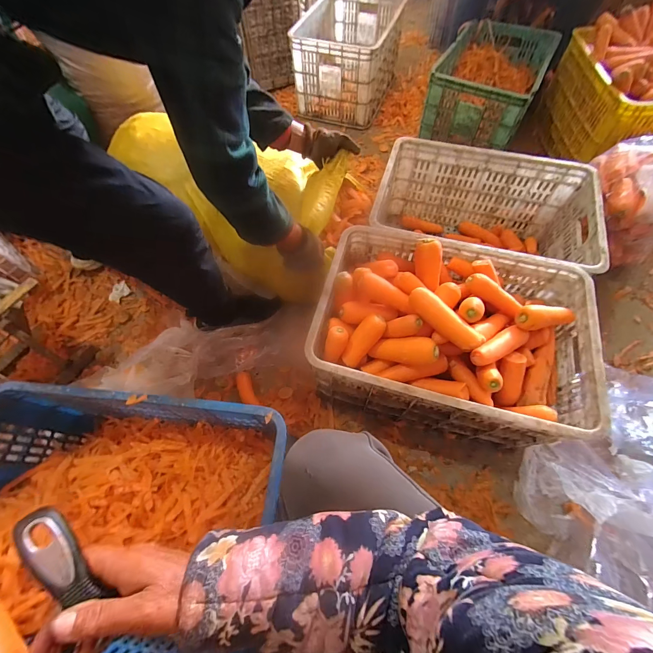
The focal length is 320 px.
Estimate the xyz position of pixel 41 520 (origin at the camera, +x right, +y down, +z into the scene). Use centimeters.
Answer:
(-22.5, 15.3, 25.0)

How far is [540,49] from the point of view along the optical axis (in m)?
1.01

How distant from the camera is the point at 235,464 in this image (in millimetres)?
635

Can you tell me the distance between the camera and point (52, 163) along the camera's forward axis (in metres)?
0.40

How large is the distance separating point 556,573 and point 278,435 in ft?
1.25

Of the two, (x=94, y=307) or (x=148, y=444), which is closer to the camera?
(x=148, y=444)

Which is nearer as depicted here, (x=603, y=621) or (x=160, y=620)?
(x=603, y=621)

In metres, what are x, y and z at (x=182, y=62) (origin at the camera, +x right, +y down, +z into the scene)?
(-0.154, -0.282, 0.338)

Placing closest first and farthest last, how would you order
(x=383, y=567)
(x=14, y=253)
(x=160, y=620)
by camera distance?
(x=160, y=620) → (x=383, y=567) → (x=14, y=253)

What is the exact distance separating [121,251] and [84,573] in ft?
1.53

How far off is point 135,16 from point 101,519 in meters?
0.72

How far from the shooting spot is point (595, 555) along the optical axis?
1.862 feet

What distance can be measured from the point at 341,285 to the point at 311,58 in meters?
0.94

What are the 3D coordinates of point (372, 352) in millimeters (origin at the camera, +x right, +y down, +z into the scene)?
(92, 53, 638)

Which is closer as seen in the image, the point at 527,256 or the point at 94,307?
the point at 527,256

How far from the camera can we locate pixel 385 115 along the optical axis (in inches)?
48.73

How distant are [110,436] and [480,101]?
1313mm

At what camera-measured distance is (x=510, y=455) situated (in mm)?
714

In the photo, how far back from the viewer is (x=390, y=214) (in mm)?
1022

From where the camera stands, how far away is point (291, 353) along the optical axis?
2.738 ft

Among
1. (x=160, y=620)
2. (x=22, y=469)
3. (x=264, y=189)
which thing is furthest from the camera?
(x=22, y=469)

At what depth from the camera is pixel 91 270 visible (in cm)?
97.7

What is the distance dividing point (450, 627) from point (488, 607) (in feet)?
0.10
